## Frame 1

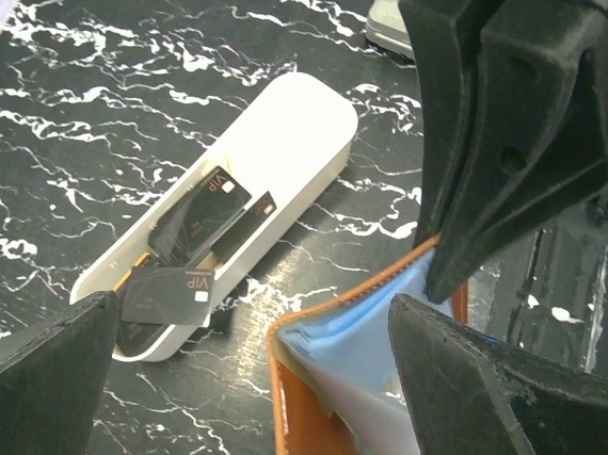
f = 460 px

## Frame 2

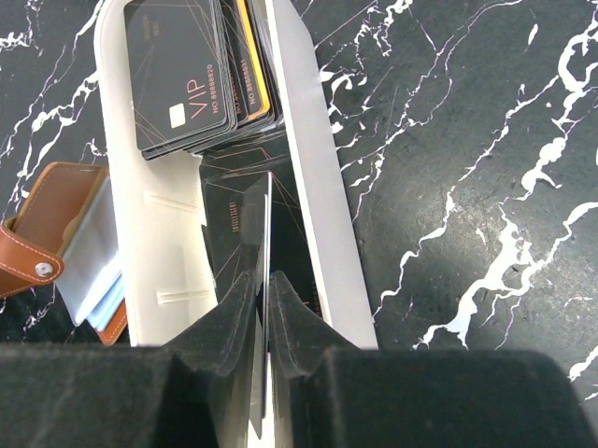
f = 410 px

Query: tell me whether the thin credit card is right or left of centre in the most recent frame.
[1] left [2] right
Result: 1
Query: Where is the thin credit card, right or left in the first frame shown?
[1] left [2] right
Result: 1
